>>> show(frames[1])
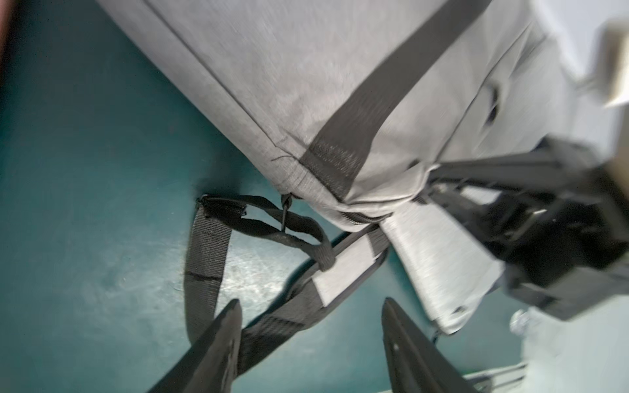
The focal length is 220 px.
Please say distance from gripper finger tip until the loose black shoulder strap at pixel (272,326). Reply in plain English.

The loose black shoulder strap at pixel (272,326) is 16.5 centimetres away.

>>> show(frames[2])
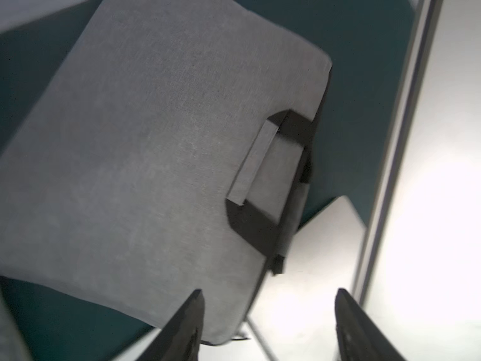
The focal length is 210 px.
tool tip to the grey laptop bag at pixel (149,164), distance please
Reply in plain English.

It measures 20.5 centimetres.

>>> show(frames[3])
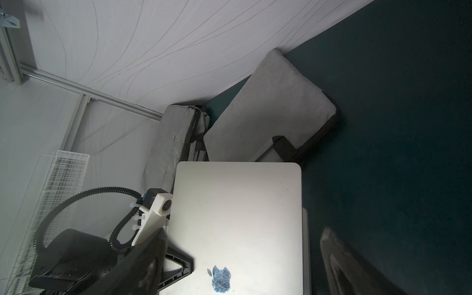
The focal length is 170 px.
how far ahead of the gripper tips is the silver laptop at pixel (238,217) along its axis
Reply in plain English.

Approx. 9.9 centimetres.

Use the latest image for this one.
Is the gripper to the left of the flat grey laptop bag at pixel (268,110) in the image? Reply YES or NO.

YES

